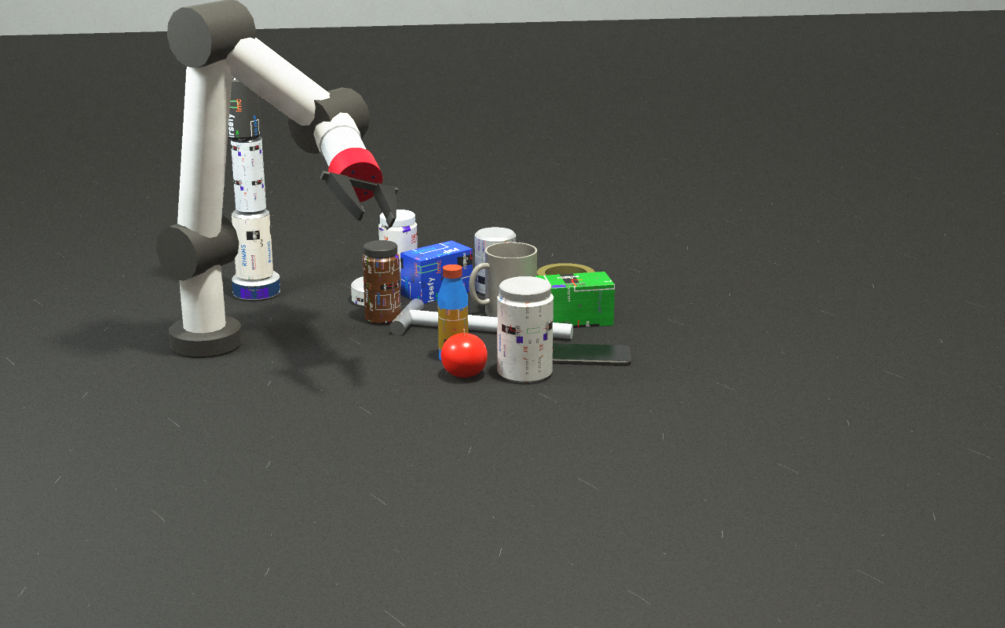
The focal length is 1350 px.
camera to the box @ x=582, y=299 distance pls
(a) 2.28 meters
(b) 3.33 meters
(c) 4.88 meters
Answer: (a) 2.28 meters
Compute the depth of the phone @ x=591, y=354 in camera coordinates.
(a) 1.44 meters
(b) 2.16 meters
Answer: (b) 2.16 meters
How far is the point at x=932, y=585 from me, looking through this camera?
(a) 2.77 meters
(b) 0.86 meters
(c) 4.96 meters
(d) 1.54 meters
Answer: (d) 1.54 meters
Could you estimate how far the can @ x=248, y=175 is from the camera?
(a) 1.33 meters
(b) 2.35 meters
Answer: (b) 2.35 meters
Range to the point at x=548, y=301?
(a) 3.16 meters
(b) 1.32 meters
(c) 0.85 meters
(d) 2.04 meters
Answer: (d) 2.04 meters
